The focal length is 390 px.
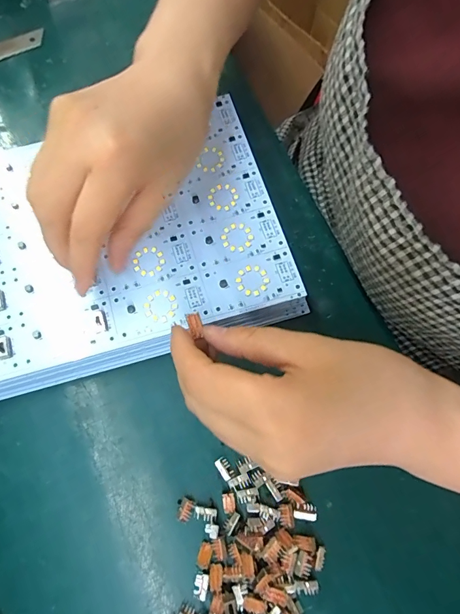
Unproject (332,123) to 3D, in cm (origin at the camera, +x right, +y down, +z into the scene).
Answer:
(5.3, -9.6, 21.7)

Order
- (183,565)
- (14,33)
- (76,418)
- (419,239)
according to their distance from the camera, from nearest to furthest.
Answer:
(419,239), (183,565), (76,418), (14,33)

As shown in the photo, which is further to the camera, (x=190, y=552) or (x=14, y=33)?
(x=14, y=33)

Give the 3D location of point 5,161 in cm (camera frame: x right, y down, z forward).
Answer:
(-16.2, -10.4, 27.1)

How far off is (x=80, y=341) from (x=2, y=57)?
0.288m

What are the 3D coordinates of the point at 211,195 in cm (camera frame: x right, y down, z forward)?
(-1.4, -7.6, 27.0)

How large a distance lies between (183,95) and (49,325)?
0.500 ft

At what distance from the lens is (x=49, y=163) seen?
187mm

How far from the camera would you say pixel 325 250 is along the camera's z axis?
0.296m

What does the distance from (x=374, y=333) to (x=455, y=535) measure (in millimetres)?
128

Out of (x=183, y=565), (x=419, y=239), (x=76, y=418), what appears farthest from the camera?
(x=76, y=418)

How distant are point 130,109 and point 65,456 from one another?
205 millimetres

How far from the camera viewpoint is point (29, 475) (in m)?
0.232

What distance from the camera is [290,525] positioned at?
0.746 ft

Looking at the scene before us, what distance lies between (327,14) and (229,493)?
53.39 inches

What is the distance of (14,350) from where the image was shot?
22.7 cm

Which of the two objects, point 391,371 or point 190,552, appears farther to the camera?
point 190,552

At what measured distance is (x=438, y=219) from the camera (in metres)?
0.173

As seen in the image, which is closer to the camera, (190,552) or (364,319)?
(190,552)

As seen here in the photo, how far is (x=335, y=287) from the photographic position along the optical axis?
28.7 cm

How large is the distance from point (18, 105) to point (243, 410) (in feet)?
1.099

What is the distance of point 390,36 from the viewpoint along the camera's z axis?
18.5 cm

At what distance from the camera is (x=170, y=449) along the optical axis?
0.790 ft
